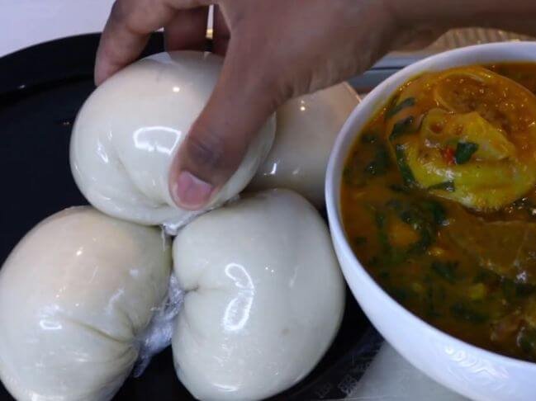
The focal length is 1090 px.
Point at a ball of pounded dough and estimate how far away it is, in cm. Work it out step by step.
Location: (149, 137)
Edges: (88, 200), (220, 58)
Span in the image = sqrt((220 - 88)^2 + (200 - 58)^2) = 194 px
Real span ≈ 9.2 cm
Distance from the camera = focal length * real span / span in the image = 1090 * 9.2 / 194 = 51.7 cm
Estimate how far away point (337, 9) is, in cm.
46.7
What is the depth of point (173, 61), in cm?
53.0
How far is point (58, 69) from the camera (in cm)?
64.3
